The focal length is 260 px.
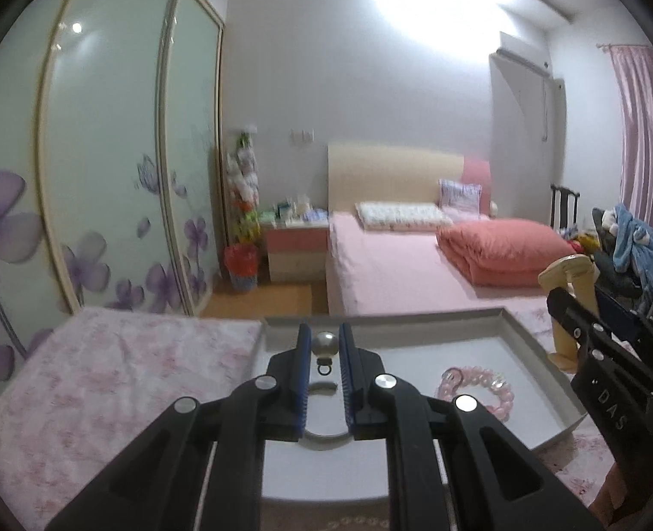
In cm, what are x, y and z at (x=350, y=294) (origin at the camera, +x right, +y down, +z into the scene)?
(9.5, 11.3, 103.8)

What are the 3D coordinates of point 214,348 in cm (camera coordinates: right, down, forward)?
(-13.6, 10.1, 29.0)

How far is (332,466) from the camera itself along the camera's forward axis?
0.162 meters

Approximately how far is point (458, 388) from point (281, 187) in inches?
79.99

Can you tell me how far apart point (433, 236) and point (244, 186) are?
1.386 metres

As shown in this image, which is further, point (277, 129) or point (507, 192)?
point (507, 192)

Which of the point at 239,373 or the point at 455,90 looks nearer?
the point at 239,373

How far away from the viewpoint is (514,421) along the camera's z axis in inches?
6.85

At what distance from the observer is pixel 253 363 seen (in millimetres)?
253

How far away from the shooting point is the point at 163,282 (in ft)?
4.007

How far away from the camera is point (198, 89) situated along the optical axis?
136.8 cm

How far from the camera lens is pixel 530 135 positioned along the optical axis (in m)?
1.860

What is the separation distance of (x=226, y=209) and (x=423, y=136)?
1727mm

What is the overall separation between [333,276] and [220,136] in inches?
57.62

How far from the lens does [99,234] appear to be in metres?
0.722

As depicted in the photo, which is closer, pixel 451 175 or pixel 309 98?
pixel 309 98

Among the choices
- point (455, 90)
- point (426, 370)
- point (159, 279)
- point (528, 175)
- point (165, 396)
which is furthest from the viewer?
point (528, 175)

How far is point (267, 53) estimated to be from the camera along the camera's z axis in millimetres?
1599

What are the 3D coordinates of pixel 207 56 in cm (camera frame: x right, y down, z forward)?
(-88.3, -155.7, 134.3)

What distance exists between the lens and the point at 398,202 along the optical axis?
204.4 centimetres

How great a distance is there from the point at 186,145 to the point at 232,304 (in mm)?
1099

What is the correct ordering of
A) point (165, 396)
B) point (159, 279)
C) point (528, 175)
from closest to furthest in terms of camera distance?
1. point (165, 396)
2. point (159, 279)
3. point (528, 175)

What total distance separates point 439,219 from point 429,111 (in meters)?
0.990
